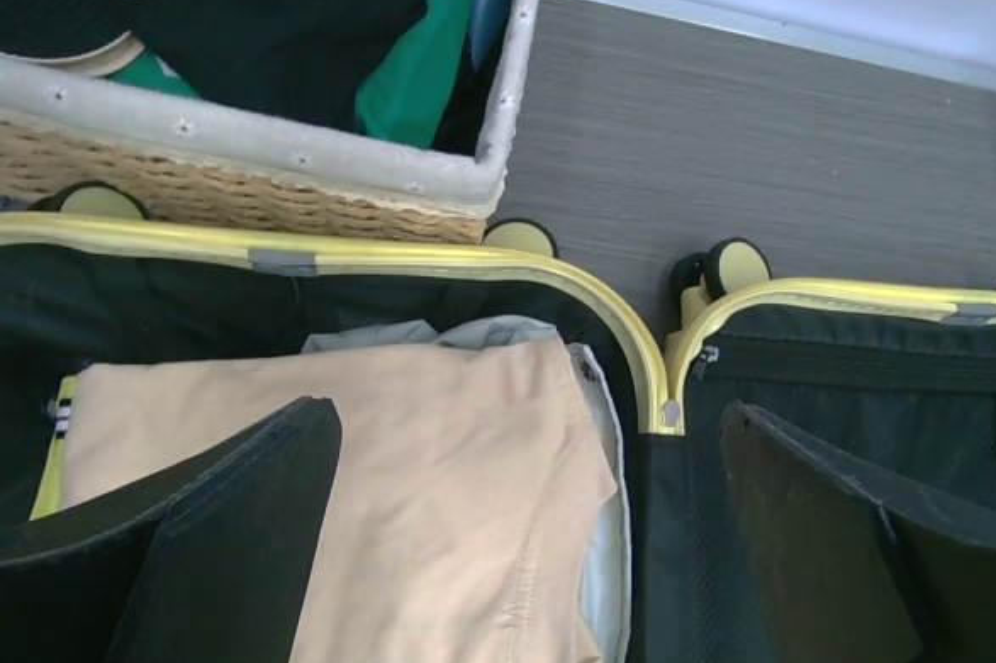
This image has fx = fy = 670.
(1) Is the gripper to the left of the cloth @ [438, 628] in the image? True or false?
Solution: False.
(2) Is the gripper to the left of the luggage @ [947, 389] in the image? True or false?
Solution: True.
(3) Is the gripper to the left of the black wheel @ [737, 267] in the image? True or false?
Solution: True.
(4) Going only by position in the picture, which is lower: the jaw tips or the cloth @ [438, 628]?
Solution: The cloth @ [438, 628].
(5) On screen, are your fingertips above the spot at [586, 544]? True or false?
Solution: True.
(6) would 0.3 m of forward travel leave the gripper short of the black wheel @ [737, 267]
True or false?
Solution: False.
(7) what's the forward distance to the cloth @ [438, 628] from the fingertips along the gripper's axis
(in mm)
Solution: 5 mm.
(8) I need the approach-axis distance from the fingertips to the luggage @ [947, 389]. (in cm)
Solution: 15.5 cm.
